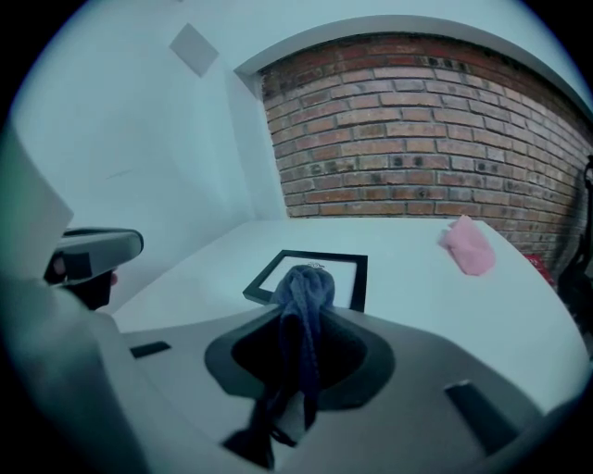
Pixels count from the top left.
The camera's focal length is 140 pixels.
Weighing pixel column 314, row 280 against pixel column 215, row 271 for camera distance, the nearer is pixel column 314, row 280.
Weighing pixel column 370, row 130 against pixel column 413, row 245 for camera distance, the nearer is pixel column 413, row 245.
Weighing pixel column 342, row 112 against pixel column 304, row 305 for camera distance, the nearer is pixel column 304, row 305.
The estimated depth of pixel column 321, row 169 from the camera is 547 mm.
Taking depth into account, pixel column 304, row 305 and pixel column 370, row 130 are 599 mm apart.
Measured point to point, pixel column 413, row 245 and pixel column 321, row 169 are 464 mm apart.
